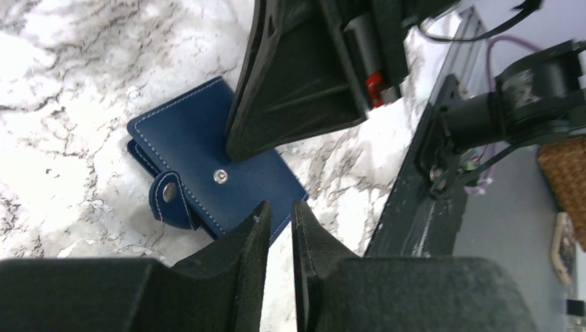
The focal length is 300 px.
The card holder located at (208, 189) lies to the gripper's left.
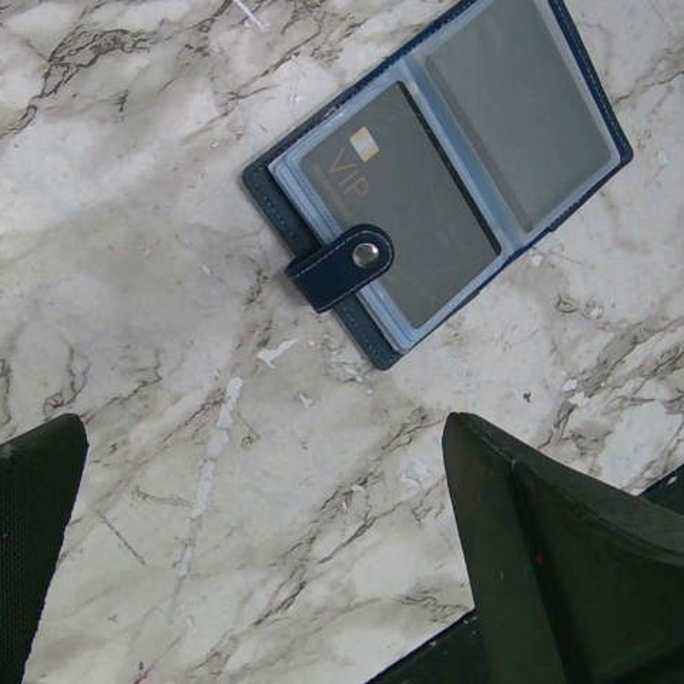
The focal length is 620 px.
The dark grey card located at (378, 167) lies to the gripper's right.
